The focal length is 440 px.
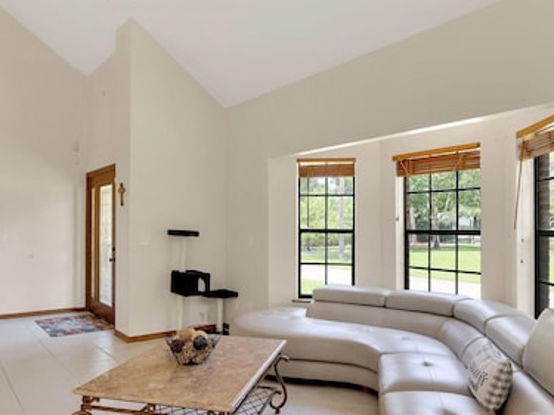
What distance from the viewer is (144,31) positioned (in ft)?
17.1

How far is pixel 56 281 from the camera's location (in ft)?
21.7

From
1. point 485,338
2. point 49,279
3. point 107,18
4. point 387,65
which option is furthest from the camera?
point 49,279

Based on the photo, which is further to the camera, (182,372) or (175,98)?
(175,98)

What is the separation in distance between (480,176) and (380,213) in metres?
1.18

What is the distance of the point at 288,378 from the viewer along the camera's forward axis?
384 cm

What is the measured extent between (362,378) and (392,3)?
3002 millimetres

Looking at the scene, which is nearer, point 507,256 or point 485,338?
point 485,338

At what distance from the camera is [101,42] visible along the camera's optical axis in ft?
19.4

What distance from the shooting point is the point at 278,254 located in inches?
210

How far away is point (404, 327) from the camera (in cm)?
405

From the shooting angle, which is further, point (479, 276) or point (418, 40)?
point (479, 276)

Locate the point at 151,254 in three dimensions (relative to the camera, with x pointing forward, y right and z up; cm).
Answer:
(523, -151, -57)

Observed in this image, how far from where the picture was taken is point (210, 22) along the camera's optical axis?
183 inches

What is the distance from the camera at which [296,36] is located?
4286 millimetres

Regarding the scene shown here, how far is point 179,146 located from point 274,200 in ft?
4.56

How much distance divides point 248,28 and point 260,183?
1791 mm

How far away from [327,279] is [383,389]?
265 centimetres

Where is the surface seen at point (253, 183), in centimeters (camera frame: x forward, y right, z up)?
(553, -30, 30)

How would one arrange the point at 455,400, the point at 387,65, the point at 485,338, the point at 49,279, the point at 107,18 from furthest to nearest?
the point at 49,279 → the point at 107,18 → the point at 387,65 → the point at 485,338 → the point at 455,400

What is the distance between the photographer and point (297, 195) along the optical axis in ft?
18.2

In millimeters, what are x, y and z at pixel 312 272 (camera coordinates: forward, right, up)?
(5503, 442, -816)

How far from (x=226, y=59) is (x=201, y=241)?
2286mm
